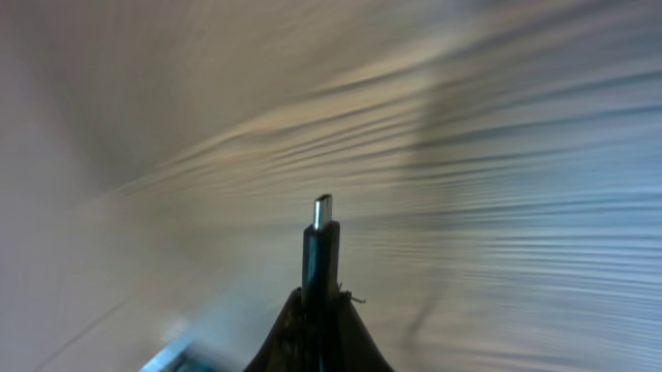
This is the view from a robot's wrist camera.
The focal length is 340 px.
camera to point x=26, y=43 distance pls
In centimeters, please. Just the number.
31.2
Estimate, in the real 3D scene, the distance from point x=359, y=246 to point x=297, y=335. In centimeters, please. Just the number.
13.8
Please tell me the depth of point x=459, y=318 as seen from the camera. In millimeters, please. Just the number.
187
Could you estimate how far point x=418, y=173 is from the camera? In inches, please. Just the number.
5.8
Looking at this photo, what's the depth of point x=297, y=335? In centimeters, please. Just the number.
6.5
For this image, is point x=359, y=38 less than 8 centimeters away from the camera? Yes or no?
no
